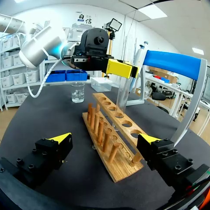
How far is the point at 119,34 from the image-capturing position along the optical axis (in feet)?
6.677

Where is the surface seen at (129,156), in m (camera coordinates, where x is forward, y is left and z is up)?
(0.177, -0.053, -0.113)

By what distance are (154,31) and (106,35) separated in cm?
391.3

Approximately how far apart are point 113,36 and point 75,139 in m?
2.051

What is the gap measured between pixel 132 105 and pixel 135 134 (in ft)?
0.683

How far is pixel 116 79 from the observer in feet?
8.710

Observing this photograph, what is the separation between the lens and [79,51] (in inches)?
7.72

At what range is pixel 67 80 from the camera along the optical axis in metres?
1.594

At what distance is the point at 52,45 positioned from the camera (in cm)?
21.3

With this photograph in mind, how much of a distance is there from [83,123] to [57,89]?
0.382 metres

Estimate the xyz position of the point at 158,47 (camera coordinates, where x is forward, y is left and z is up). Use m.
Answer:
(2.739, -2.159, 2.314)

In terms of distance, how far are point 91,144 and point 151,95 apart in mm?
3307

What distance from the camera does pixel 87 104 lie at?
405mm

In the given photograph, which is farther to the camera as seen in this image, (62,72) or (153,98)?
(62,72)

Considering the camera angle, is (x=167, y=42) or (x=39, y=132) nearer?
(x=39, y=132)

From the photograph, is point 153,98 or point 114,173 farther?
point 153,98

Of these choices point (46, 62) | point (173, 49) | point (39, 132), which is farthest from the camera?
point (173, 49)

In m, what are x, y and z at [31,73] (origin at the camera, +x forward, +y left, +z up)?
(1.300, 1.434, 0.596)

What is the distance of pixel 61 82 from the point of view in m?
1.574

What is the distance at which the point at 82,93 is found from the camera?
1.324ft

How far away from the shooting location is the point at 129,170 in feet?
0.473

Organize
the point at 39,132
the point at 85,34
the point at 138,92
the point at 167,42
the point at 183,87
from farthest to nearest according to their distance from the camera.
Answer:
the point at 183,87 → the point at 167,42 → the point at 138,92 → the point at 39,132 → the point at 85,34

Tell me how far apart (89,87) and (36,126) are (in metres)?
0.454
